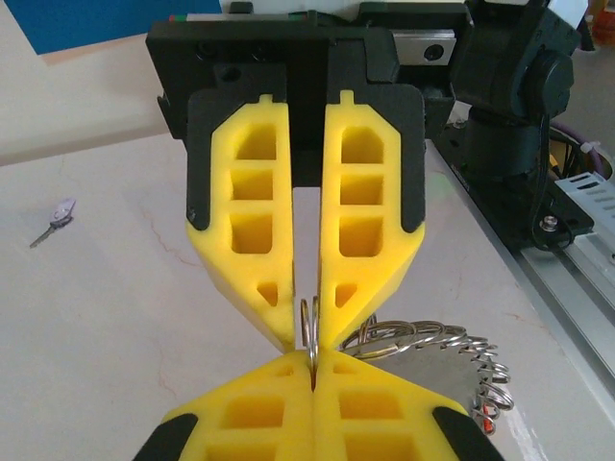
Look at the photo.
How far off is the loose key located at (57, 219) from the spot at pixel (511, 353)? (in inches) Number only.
18.9
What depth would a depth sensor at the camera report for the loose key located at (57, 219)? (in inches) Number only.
17.4
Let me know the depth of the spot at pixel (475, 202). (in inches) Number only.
13.7
